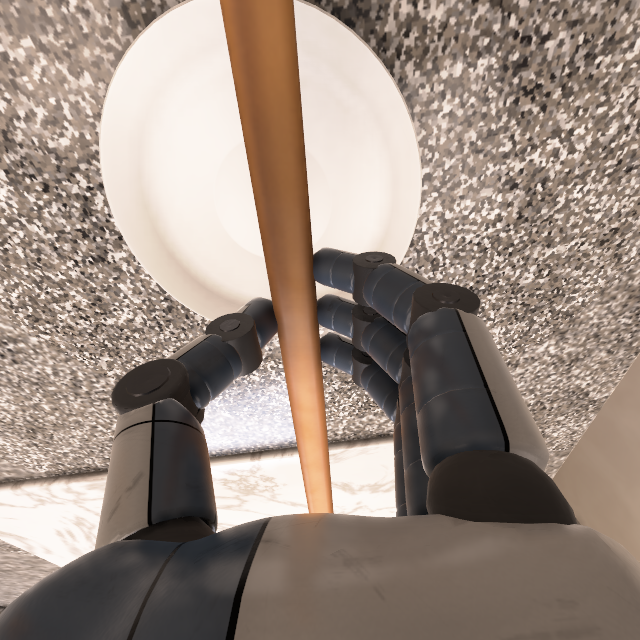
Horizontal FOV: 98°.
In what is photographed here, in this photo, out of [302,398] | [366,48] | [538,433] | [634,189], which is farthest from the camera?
[634,189]

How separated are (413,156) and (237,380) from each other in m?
0.358

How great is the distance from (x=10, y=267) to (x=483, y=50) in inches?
19.80

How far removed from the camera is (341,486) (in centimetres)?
58.8

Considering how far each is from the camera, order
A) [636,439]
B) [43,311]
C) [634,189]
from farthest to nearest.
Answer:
[636,439]
[43,311]
[634,189]

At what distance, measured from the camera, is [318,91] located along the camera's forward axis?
0.219m

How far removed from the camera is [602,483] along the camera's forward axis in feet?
5.210

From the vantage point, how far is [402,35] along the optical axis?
21.5cm

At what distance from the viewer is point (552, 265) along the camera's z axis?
0.334 metres

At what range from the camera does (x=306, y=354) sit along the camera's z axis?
13.5cm

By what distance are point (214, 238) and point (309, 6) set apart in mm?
189

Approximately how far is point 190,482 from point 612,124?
41.4cm

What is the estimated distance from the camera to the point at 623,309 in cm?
37.6

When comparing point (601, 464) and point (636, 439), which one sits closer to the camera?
point (636, 439)

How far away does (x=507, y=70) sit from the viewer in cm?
23.0

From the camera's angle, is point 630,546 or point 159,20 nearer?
point 159,20

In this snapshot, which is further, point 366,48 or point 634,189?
point 634,189

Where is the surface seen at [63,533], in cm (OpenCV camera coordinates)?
(-60.9, 50.7, 66.0)

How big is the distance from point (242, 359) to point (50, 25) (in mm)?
300

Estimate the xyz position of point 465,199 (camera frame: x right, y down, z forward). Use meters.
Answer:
(0.150, -0.124, 0.286)

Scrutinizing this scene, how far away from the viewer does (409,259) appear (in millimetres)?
321

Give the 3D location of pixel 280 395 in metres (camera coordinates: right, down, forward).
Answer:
(-0.063, 0.120, 0.444)

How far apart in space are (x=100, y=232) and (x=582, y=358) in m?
0.662
